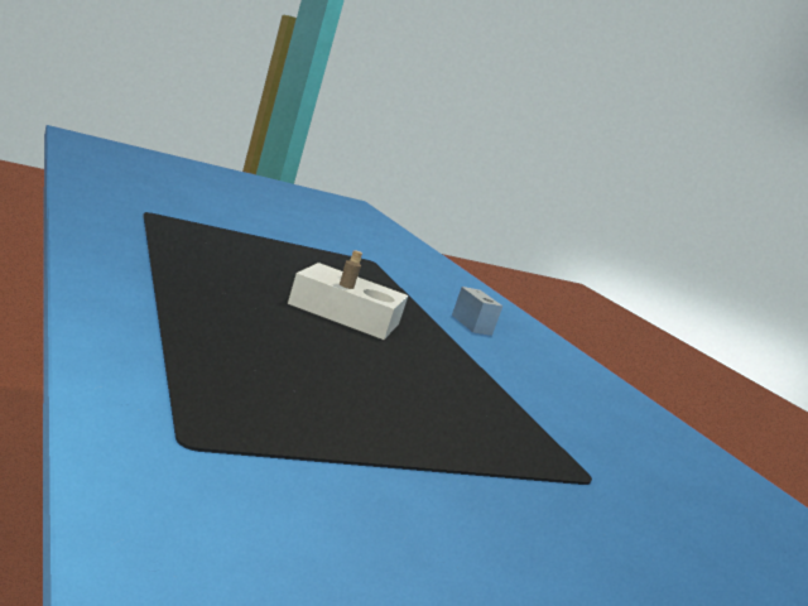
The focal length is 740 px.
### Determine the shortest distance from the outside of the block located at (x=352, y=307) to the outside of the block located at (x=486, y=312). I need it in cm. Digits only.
12.8

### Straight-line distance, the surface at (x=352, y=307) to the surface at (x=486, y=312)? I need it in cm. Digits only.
22.8

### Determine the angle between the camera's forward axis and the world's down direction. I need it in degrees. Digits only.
75

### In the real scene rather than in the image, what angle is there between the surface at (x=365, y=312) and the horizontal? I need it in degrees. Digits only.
90

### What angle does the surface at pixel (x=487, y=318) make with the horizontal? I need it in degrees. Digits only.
90

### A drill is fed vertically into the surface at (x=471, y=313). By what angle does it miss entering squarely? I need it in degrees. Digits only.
90

